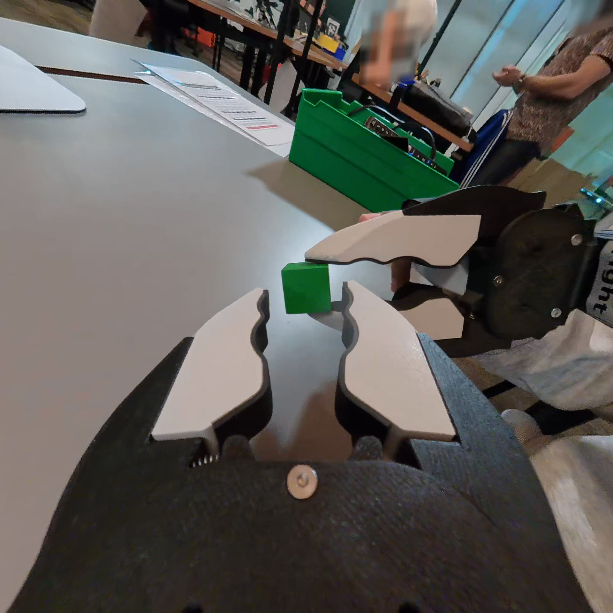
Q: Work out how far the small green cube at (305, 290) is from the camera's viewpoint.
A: 14.0 cm.
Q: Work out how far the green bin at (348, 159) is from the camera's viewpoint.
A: 41.7 cm.
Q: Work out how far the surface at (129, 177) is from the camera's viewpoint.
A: 26.3 cm.
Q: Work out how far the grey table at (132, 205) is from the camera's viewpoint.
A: 24.1 cm.
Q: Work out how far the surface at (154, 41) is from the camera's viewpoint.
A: 182.3 cm.
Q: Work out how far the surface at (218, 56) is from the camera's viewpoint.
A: 286.1 cm.
